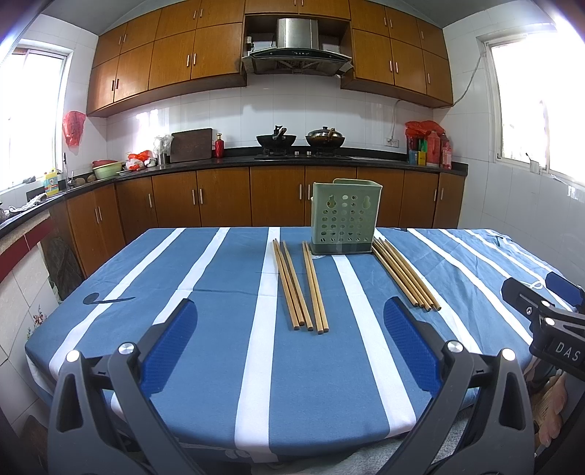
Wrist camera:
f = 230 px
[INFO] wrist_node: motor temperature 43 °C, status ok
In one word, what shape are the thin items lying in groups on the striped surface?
Straight
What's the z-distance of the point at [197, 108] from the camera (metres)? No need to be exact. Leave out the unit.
1.8
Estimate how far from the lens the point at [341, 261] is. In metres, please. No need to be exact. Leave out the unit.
0.4
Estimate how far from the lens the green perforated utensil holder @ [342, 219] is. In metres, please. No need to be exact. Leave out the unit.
0.4
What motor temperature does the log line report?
The log line reports a motor temperature of 43 °C.
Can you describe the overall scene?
This is a kitchen with wooden cabinets, white walls and a dark counter running along the back and left side. In front is a large surface with blue and white stripes, holding a green perforated container and several thin sticks. Black gripper parts show along the bottom and right edges.
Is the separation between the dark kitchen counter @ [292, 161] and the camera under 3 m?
Yes.
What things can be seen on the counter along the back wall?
Two dark pans, a red bottle, a dark board, bowls, bags and containers
